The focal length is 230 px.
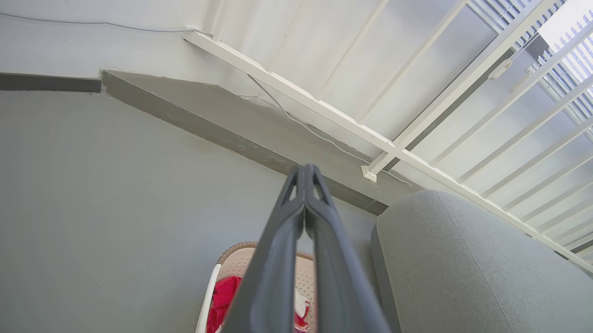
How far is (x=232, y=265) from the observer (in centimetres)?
42.6

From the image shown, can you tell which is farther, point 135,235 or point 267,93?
point 267,93

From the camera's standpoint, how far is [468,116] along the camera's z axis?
3.114 ft

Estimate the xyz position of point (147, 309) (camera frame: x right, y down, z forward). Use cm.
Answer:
(-25.8, 26.4, 37.7)

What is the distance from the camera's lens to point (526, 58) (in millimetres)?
741

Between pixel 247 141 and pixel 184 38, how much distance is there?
36.3 centimetres

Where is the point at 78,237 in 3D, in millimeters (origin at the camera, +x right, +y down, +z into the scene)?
(-400, 145, 395)

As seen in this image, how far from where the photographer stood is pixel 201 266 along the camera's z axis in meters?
0.472

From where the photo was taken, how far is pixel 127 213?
46.7cm

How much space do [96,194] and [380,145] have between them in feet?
2.829

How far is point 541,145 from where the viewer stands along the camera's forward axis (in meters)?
0.890

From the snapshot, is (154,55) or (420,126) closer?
(154,55)

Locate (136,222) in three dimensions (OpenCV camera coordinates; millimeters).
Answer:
(-335, 134, 466)

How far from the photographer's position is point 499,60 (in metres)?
0.730

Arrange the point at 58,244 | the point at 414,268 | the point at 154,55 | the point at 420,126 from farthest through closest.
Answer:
the point at 420,126 → the point at 154,55 → the point at 414,268 → the point at 58,244

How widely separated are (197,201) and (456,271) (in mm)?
606

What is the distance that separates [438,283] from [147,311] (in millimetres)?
566

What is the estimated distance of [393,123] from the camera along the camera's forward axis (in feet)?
3.121

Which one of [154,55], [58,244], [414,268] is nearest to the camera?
[58,244]

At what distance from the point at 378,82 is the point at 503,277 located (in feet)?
2.287

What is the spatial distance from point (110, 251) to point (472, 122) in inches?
50.61

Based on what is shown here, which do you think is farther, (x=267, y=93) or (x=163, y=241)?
(x=267, y=93)

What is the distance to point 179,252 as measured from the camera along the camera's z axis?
0.470 metres
